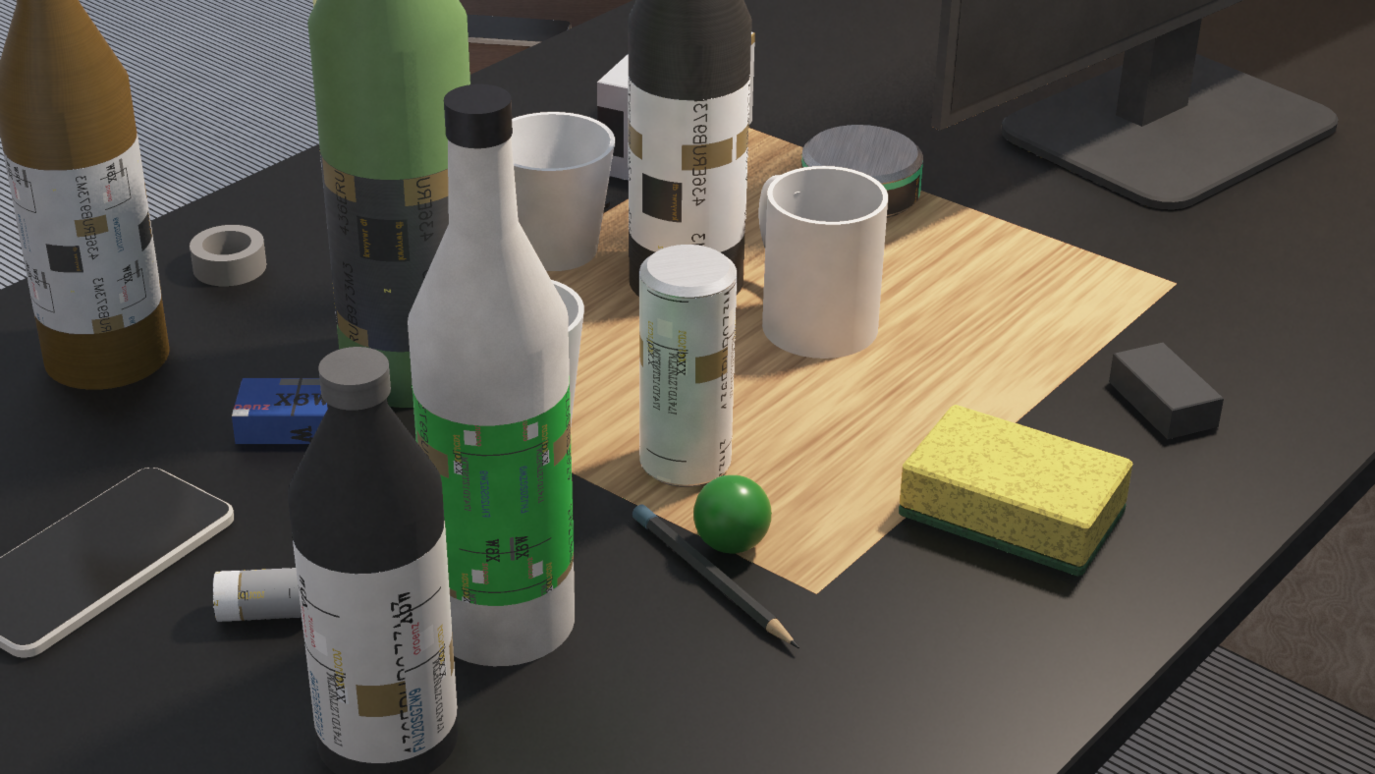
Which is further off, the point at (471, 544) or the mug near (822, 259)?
The mug near (822, 259), by depth.
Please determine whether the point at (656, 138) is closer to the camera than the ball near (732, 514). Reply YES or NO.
NO.
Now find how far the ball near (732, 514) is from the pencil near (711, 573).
About 0.1 feet, straight-line.
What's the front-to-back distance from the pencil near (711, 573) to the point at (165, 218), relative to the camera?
That's about 1.1 feet.
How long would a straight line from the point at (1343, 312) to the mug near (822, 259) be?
It comes to 1.2 feet.
